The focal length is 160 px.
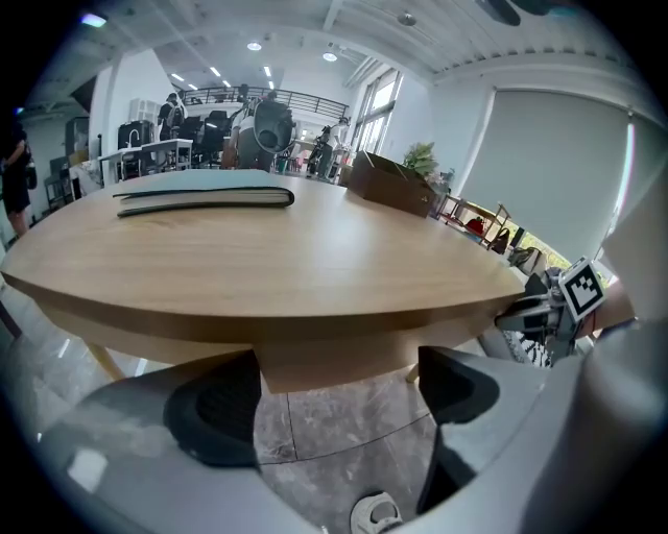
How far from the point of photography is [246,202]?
0.345 feet

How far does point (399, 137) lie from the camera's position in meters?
2.383

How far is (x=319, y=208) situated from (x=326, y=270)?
0.095 metres

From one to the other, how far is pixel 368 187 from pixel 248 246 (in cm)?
31.5

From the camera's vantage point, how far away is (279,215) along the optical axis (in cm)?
10.4

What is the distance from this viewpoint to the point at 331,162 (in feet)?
10.494

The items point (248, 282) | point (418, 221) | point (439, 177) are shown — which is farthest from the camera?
point (439, 177)

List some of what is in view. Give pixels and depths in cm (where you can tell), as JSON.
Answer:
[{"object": "drawer", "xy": [335, 359]}, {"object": "brown box", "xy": [392, 188], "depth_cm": 31.7}]

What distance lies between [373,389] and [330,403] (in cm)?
13.7

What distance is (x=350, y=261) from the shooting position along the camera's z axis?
8.7 cm

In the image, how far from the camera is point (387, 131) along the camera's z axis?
268.9 cm

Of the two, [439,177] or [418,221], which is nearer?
[418,221]

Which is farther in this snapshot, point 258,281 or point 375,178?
point 375,178

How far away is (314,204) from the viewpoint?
0.498 feet

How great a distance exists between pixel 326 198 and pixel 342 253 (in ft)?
0.444

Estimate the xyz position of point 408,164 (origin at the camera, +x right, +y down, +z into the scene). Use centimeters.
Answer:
(21.4, -32.5, 40.1)

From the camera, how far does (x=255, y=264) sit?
0.219 feet

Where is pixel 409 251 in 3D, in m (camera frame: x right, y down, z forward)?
(0.055, -0.015, 0.115)
